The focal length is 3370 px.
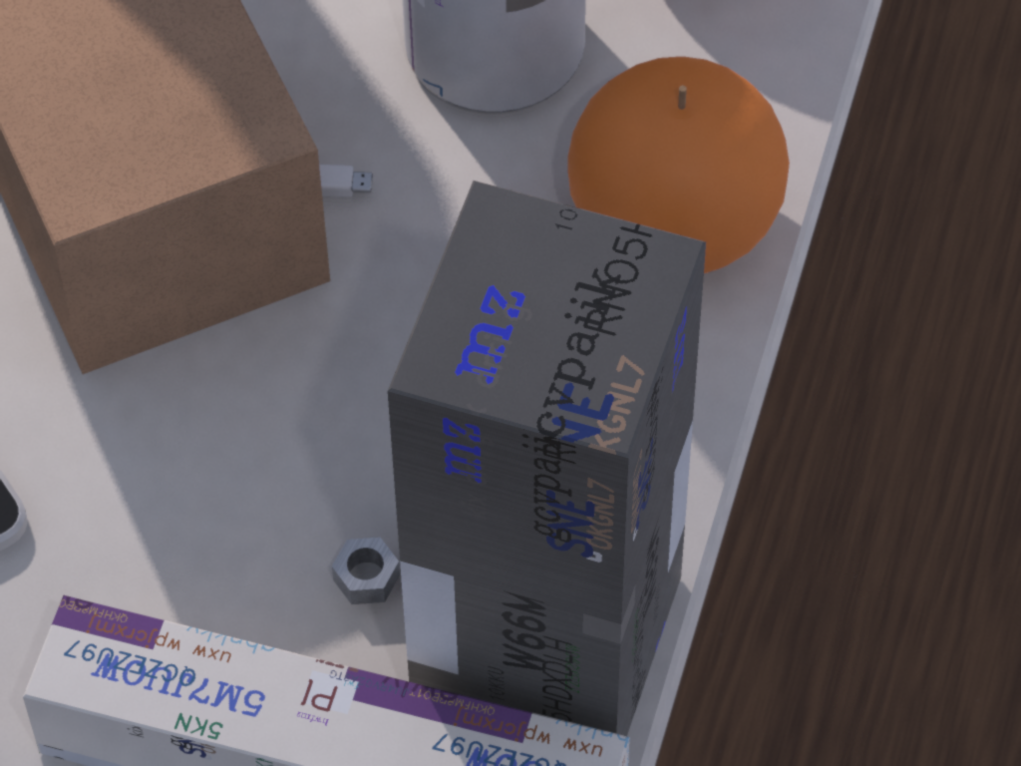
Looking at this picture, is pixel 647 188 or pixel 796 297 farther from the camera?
pixel 796 297

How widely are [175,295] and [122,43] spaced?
0.09m

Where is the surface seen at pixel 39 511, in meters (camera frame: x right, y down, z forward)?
(-0.159, 0.043, 1.137)

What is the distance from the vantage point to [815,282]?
2174 millimetres

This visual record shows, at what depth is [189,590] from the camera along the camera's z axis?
1.12m

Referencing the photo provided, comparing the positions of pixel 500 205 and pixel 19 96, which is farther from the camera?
pixel 19 96

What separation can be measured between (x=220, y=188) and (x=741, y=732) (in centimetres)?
96.5

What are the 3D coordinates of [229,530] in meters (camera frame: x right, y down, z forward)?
(-0.094, 0.049, 1.132)

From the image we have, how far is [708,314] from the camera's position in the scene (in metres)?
1.18

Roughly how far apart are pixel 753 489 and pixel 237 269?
978 mm

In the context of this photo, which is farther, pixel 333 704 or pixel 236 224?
pixel 236 224

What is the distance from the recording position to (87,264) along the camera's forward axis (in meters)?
1.11

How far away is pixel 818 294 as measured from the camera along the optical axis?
7.116ft

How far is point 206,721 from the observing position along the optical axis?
1.05 m

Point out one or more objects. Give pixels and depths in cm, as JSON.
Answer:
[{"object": "box", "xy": [545, 456], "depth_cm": 92.8}, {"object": "plug", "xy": [344, 181], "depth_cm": 119.9}]

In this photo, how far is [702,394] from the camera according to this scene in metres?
1.16

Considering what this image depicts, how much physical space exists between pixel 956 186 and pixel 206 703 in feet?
4.09

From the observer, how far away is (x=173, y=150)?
1115 millimetres
